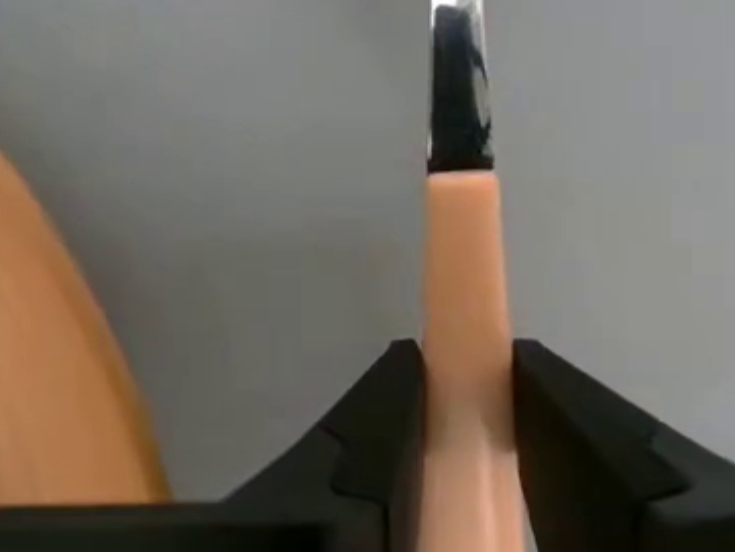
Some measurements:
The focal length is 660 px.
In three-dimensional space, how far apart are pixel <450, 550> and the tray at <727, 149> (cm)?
Roughly 10.6 cm.

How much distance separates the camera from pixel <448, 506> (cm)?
Roughly 9.3 cm.

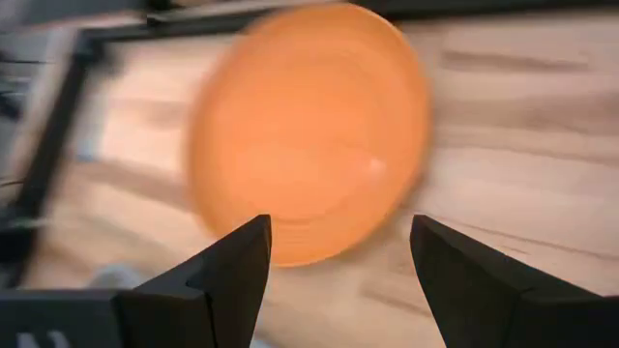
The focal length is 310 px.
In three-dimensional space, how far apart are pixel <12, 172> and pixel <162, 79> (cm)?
Roughly 36.5 cm.

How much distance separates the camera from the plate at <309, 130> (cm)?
Roughly 30.3 cm.

